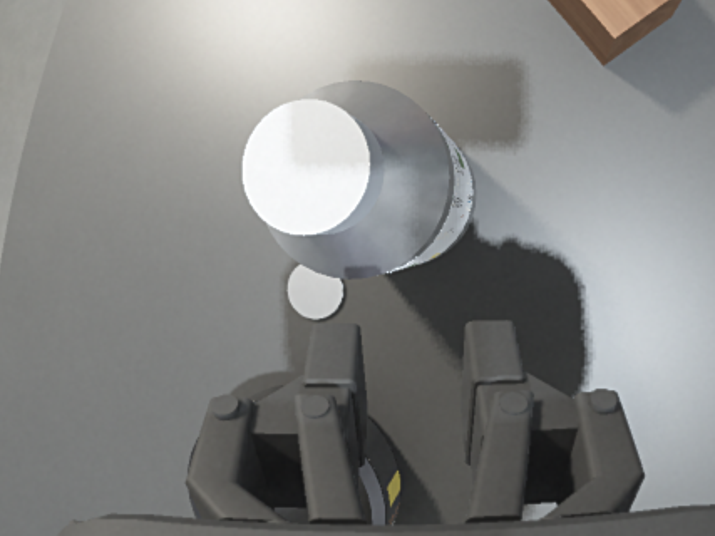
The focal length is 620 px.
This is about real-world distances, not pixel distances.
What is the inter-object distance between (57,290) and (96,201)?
0.171 feet

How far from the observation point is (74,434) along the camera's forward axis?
0.973ft

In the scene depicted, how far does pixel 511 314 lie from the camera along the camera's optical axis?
0.757 ft

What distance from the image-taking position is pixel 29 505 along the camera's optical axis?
31.3 cm

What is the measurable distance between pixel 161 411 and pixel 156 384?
0.013 m

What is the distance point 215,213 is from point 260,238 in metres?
0.025

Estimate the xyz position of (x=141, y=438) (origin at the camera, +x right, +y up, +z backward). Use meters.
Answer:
(-0.107, -0.082, -0.283)

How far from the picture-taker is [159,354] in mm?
276

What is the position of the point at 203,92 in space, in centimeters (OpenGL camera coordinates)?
(-6.9, 7.8, -26.3)

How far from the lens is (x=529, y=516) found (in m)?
0.233

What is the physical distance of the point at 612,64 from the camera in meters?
0.214

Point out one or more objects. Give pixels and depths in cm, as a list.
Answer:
- coin (313, 293): 25.1 cm
- bottle (359, 181): 13.1 cm

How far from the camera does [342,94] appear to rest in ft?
0.512

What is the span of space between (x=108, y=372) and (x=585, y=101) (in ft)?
0.816

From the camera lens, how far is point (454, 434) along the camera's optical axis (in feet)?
0.787
